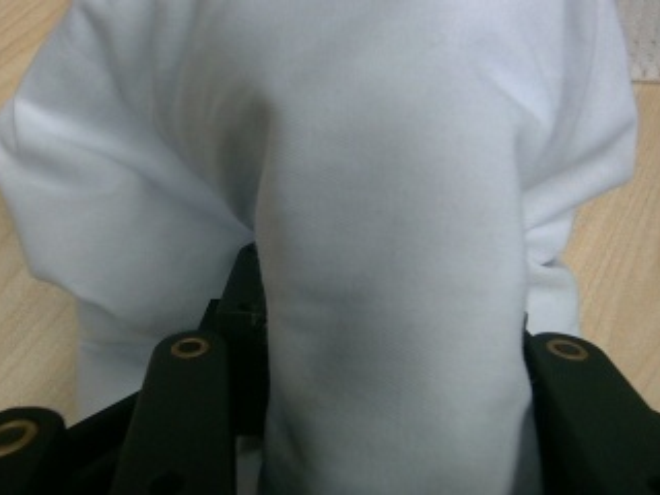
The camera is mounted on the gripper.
Operator: For this image, determine the depth of the point at (430,285). Give it in cm.
Robot: 5.8
Operator: Find the depth of the point at (3,163). Give it in cm.
Robot: 9.8
Operator: Tell me how far it is between the point at (386,95) and the point at (273,304). Give it in cm.
Robot: 3.3
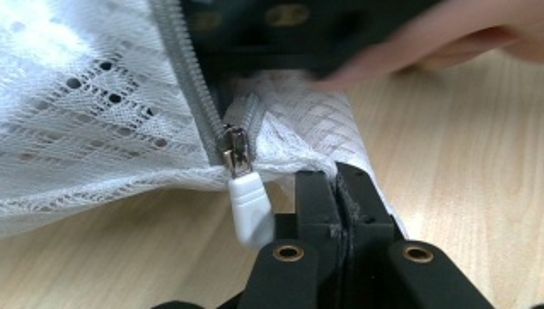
Operator: For this image, determine the depth of the point at (384,285). Give it in cm.
Robot: 6.8
Operator: Find the depth of the point at (437,159). Give it in cm.
Robot: 15.5
Operator: Tell me how far it is between the point at (394,149) and the point at (437,159). Give it in cm.
Robot: 2.0
